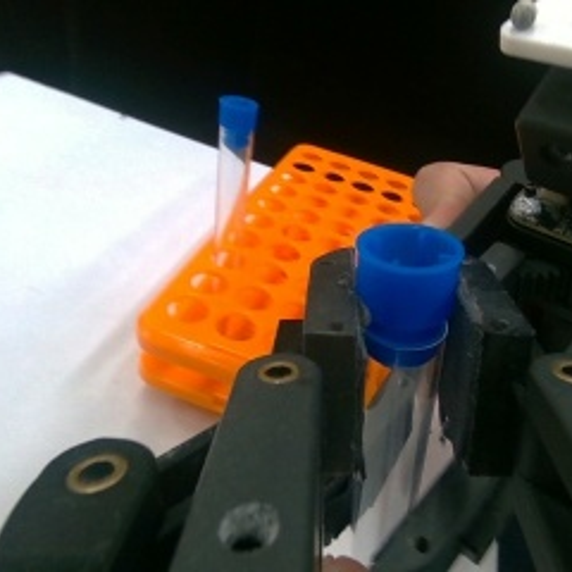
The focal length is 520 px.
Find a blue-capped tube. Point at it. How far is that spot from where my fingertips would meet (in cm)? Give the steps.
Where the fingertips would meet: pixel (387, 315), depth: about 11.2 cm
Blue-capped tube: pixel (237, 108), depth: about 21.7 cm
Forward = object depth - fingertip depth = 21.7 - 11.2 = 10.5 cm
Right of the fingertips: about -5.3 cm
Down from the fingertips: about -8.1 cm
Total distance = sqrt(forward^2 + right^2 + down^2) = sqrt(10.5^2 + (-5.3)^2 + (-8.1)^2) = 14.3 cm
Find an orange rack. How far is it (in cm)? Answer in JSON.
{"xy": [325, 196], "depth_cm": 34.1}
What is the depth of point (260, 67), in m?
1.063
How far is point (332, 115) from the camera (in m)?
1.059
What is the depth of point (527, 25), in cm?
11.4
